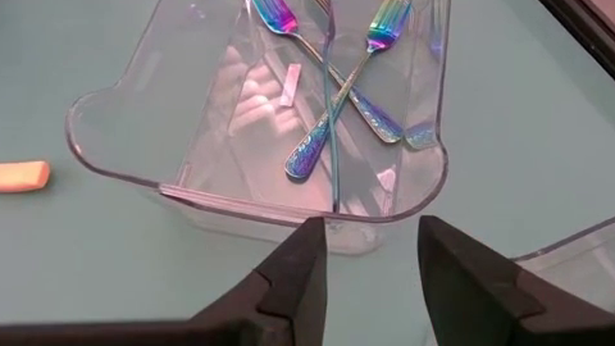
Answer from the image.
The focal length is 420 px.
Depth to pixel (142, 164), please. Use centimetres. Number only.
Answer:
29.4
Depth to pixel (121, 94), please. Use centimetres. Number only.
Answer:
32.0
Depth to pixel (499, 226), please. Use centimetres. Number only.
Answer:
26.4
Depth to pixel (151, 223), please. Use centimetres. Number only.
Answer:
27.6
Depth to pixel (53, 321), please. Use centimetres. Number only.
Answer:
25.2
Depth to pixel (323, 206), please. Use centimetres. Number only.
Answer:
27.3
